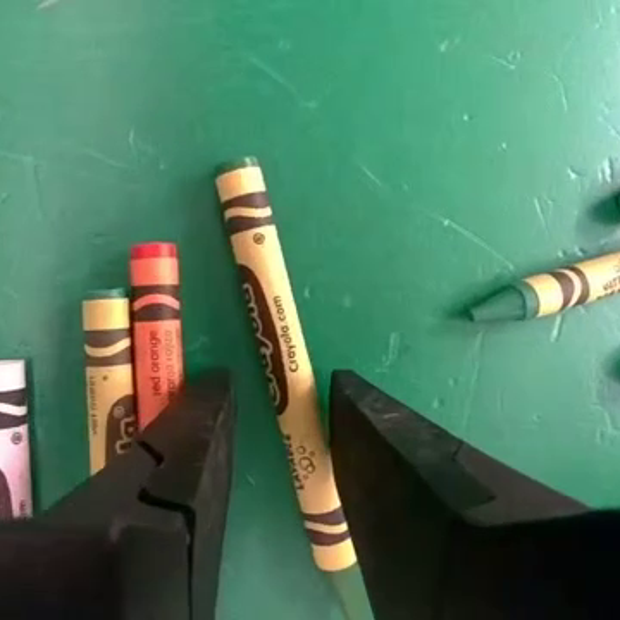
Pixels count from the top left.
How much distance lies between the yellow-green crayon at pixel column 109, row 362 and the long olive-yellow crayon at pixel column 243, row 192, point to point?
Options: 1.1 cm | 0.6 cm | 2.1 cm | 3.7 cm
3.7 cm
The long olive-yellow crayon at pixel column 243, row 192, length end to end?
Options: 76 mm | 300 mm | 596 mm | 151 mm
76 mm
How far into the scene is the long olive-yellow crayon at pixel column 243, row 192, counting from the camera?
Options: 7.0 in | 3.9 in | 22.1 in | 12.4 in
3.9 in
